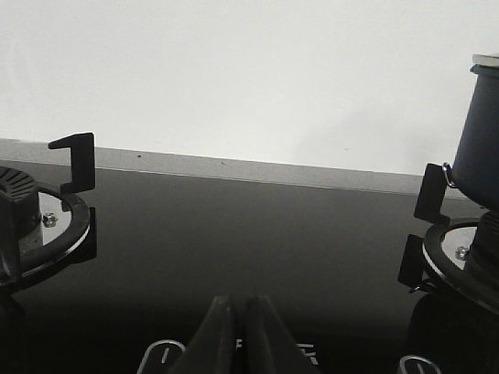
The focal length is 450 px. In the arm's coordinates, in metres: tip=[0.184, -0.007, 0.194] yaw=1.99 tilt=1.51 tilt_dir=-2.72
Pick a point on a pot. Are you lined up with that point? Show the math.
Pot: pixel (498, 137)
Going straight down, the gripper lands: below the image
Error right in the image ≈ 0.158 m
Error up in the image ≈ 0.177 m
Image right, in the arm's axes = (cos(yaw), sin(yaw)) = (cos(1.99), sin(1.99)) = (-0.407, 0.913)
Image up, in the arm's axes = (-sin(yaw), cos(yaw)) = (-0.913, -0.407)
Move = error right × image right + error up × image up = 0.158 × (-0.407, 0.913) + 0.177 × (-0.913, -0.407) = (-0.226, 0.072) m
Goal = tip + move = (0.184, -0.007) + (-0.226, 0.072) = (-0.042, 0.065) m
Length of the move = √((-0.226)² + 0.072²) = 0.237 m
Lined up (within 0.02 m)? 0.237 ≥ 0.02, so no
